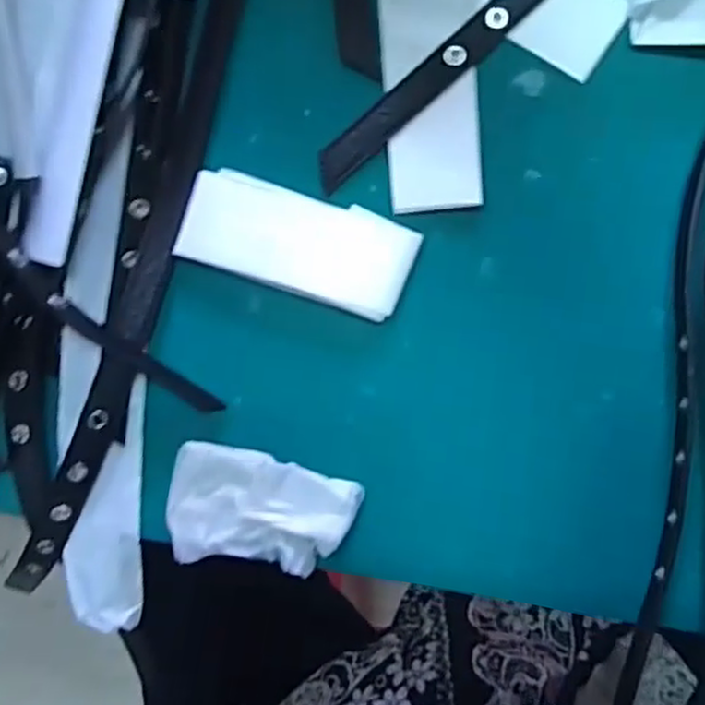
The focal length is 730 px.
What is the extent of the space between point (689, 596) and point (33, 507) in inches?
13.95

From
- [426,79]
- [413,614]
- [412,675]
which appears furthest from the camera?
[413,614]

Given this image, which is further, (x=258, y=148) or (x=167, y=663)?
(x=167, y=663)

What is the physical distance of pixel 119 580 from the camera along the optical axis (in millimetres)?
416

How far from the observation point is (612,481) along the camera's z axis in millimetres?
391

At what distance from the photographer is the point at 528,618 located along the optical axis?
57.0 cm

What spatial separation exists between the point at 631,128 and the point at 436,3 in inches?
4.74

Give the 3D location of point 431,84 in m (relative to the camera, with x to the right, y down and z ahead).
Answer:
(0.041, -0.141, 0.381)

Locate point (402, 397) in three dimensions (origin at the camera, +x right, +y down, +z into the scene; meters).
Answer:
(0.027, 0.024, 0.394)

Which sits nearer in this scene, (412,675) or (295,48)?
(295,48)

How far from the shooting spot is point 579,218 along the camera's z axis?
38.4 centimetres

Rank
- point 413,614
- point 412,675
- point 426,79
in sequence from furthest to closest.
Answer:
point 413,614, point 412,675, point 426,79

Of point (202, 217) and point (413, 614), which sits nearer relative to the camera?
point (202, 217)

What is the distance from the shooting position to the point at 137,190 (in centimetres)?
38.4

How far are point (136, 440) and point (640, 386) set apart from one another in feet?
0.896

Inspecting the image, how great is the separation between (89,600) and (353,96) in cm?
32.0

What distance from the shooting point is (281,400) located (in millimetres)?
399

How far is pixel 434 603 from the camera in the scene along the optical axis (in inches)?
22.54

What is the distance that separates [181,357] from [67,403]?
0.067 m

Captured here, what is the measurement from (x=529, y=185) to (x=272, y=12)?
0.166 metres

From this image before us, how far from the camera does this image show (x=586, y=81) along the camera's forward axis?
0.380 meters

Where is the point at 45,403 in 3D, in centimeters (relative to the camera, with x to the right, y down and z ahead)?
(-16.6, 2.8, 39.5)

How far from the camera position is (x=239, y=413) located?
0.401m
